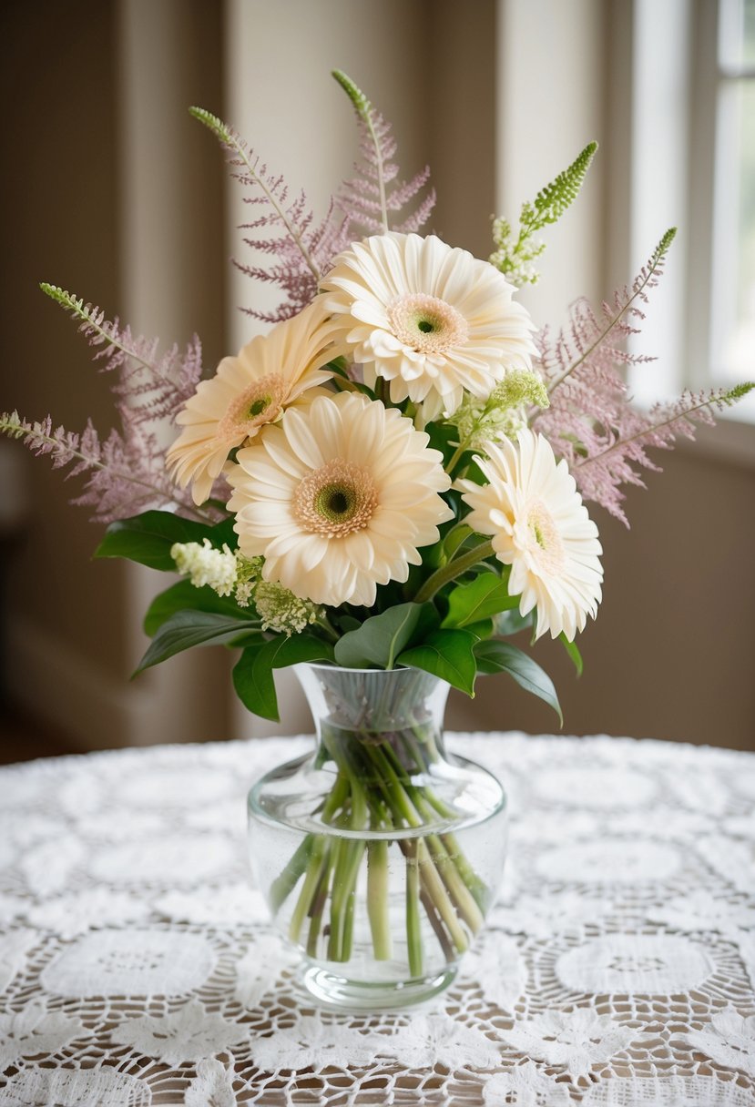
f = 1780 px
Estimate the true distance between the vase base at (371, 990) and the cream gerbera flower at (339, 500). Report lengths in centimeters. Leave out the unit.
26.1
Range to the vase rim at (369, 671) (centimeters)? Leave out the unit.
85.2
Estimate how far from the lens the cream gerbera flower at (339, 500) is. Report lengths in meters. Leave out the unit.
0.798
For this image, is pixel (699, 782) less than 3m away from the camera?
yes
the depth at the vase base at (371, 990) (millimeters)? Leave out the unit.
891
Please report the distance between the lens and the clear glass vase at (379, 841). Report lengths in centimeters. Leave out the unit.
86.7
